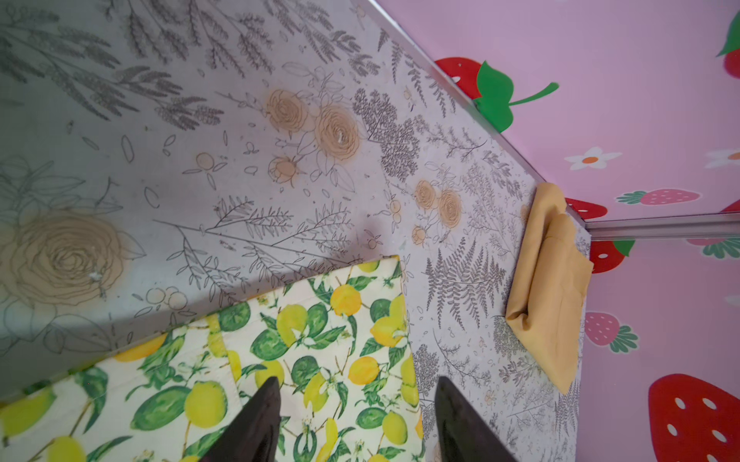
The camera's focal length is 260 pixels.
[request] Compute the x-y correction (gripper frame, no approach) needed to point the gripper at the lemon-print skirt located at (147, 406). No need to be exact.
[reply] 11 centimeters to the left, 4 centimeters down.
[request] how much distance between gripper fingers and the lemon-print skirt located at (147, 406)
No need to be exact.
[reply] 12 centimeters.
